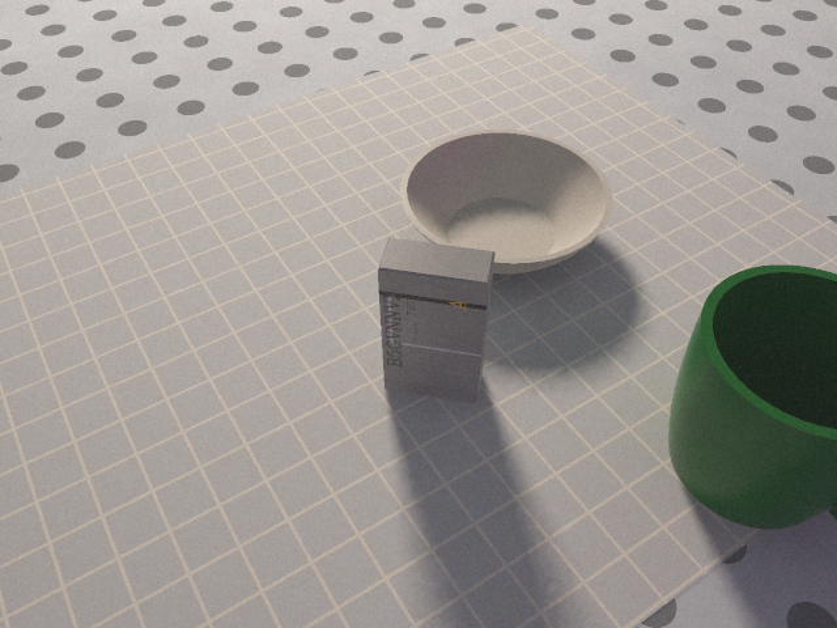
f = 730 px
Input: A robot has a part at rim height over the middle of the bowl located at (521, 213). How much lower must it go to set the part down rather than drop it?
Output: 28mm
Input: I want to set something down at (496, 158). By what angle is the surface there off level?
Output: 52°
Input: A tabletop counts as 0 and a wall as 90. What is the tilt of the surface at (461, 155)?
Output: 57°
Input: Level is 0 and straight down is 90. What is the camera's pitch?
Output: 48°
